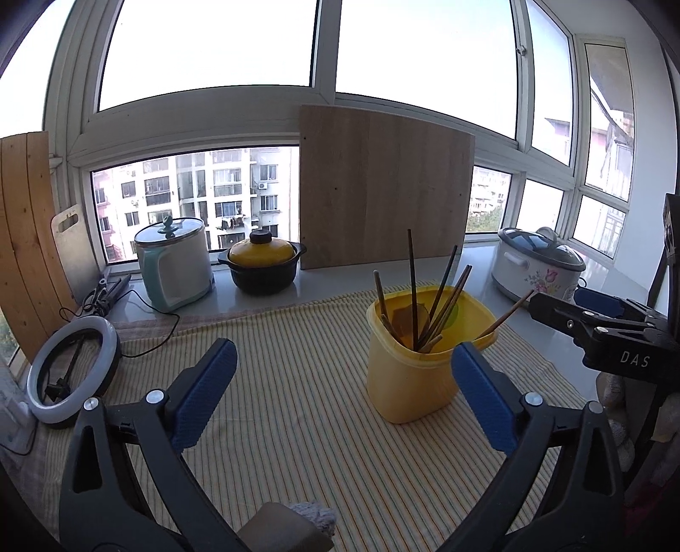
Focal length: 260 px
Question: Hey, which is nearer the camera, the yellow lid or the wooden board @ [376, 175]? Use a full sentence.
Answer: In the comparison between the yellow lid and the wooden board @ [376, 175], the closer to the camera is the yellow lid.

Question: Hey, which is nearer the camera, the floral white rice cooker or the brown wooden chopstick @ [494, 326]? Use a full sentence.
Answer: In the comparison between the floral white rice cooker and the brown wooden chopstick @ [494, 326], the closer to the camera is the brown wooden chopstick.

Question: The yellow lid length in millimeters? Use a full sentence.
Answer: The overall length of the yellow lid works out to 139 mm.

